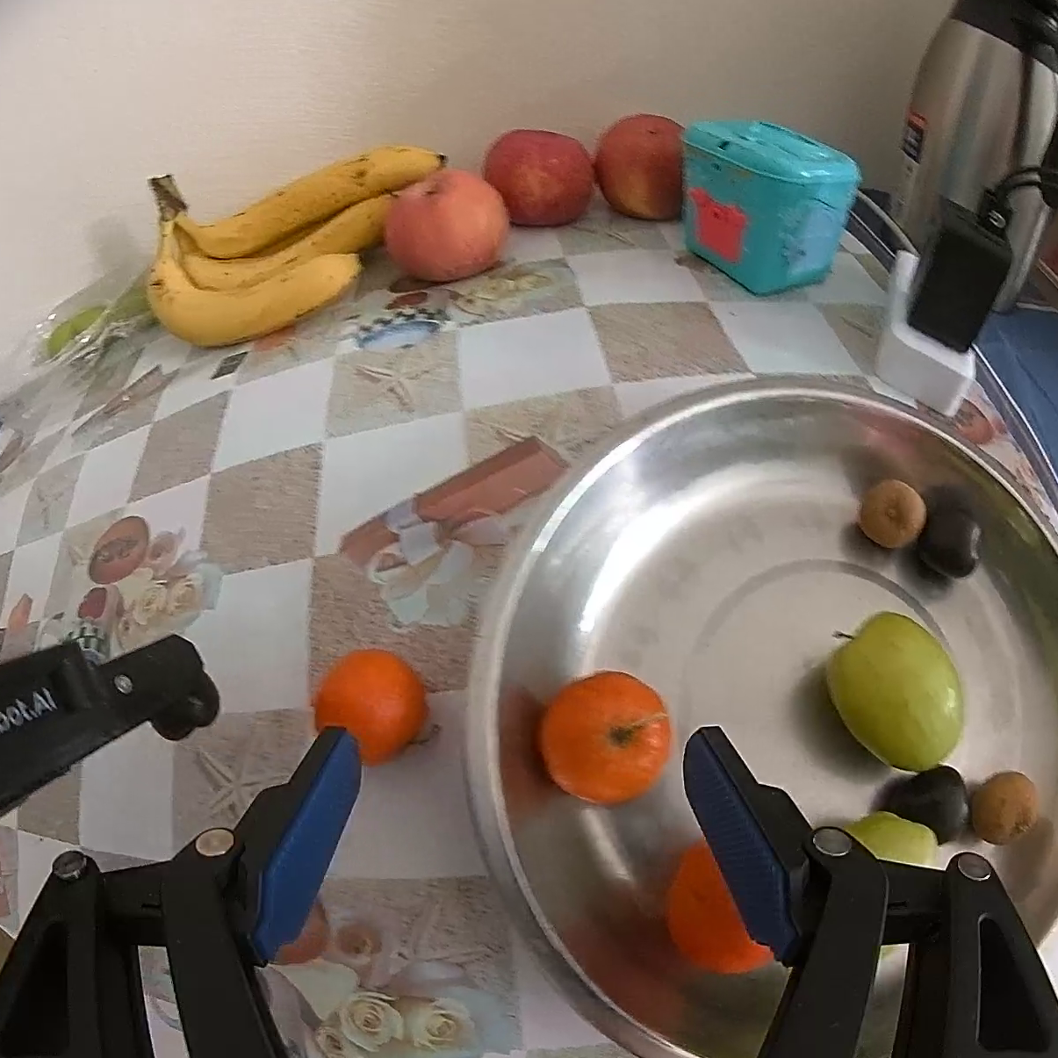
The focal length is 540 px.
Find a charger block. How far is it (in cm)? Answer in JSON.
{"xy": [934, 325], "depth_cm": 17.3}
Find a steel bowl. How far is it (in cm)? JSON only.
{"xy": [609, 483], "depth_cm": 16.9}
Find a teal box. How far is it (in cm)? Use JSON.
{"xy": [767, 206], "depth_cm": 19.0}
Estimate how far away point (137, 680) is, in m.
0.12
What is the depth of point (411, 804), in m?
0.16
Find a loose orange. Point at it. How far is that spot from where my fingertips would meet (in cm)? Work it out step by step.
Where the fingertips would meet: pixel (522, 743), depth ~ 12.9 cm
Loose orange: pixel (372, 704), depth ~ 14.5 cm
Ahead = object depth - fingertip depth = 14.5 - 12.9 = 1.6 cm
Right of the fingertips ~ -4.2 cm
Down from the fingertips ~ -0.6 cm
Total distance = sqrt(ahead**2 + right**2 + down**2) = sqrt(1.6**2 + (-4.2)**2 + (-0.6)**2) = 4.5 cm
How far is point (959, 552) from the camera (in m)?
0.15
